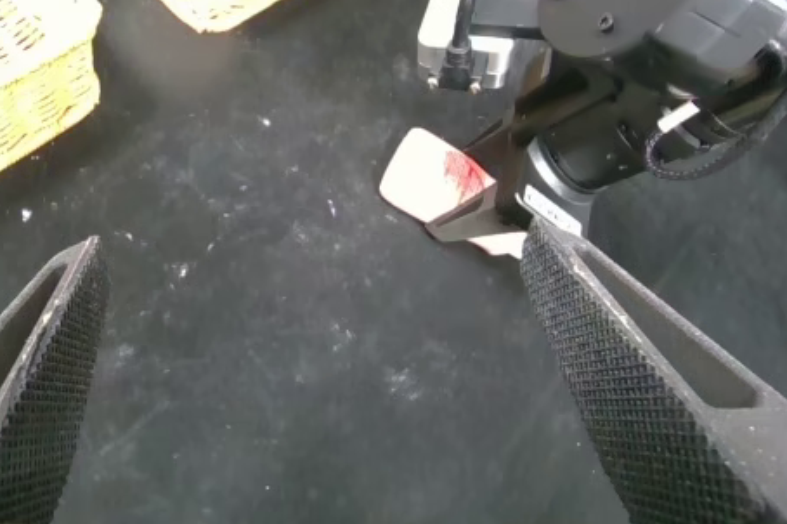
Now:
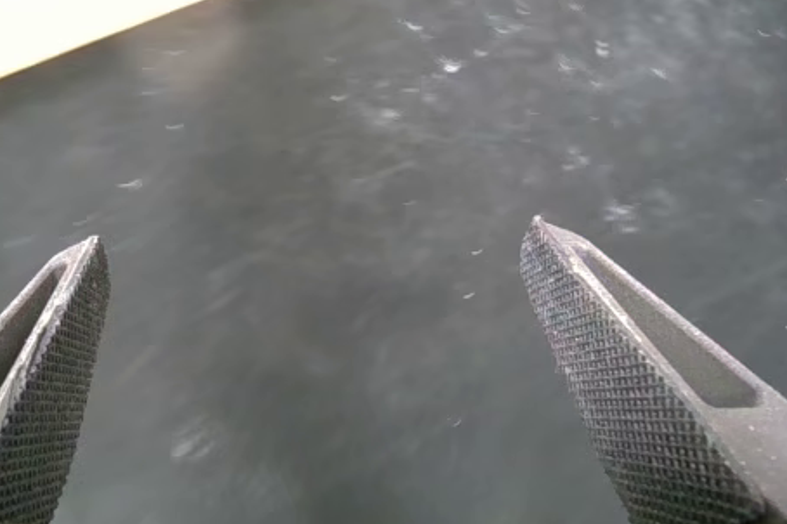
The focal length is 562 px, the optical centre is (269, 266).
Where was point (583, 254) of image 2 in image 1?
on the gripper
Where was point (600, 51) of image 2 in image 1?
[332, 205]
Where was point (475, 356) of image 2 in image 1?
out of view
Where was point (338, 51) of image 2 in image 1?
hidden
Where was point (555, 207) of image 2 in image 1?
[337, 392]
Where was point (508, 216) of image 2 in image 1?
[292, 421]
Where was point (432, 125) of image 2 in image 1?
[181, 341]
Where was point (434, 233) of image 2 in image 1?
[216, 474]
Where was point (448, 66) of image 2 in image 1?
[181, 266]
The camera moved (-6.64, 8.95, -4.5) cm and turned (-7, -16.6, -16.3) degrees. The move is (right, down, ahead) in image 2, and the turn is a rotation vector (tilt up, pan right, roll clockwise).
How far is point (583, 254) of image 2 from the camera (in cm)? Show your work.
Same point in image 1: it moves with the camera, so can't triangulate
Depth ≈ 10.3 cm
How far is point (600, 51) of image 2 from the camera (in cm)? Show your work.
Same point in image 1: (332, 205)
Lens distortion: small
Corrected for the turn = (332, 205) rotated by (7, 16.6, 16.3) degrees = (536, 174)
Disparity in y = 174 - 51 = 123 px
Pixels from centre = 174 - 266 = -92 px
Depth = (focal length · move down - pixels from centre · move ahead) / disparity = (562 · 8.95 - (-92) · (-4.5)) / 123 = (5029.9 - 414) / 123 = 4615.9 / 123 = 37.5 cm
